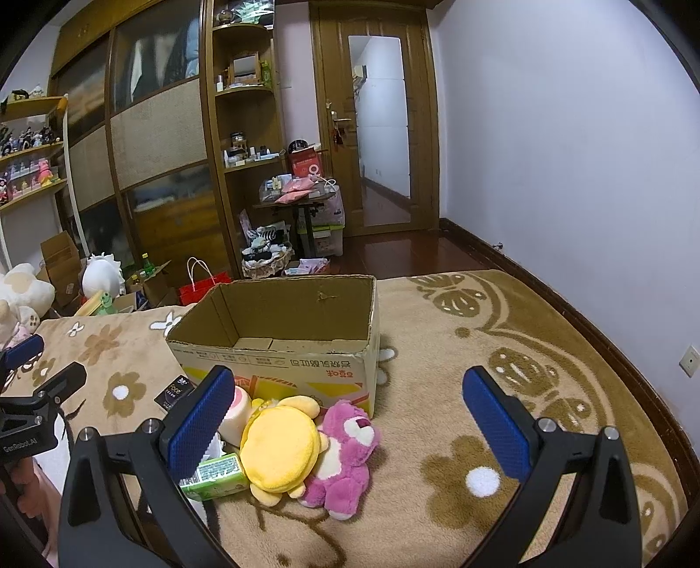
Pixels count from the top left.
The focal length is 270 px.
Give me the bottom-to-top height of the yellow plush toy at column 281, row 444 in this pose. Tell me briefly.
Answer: I'd say 2.7 inches.
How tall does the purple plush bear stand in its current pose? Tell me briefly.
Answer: It's 2.2 inches tall.
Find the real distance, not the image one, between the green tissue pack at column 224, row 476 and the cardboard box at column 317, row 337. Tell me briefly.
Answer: Around 10.1 inches, point to point.
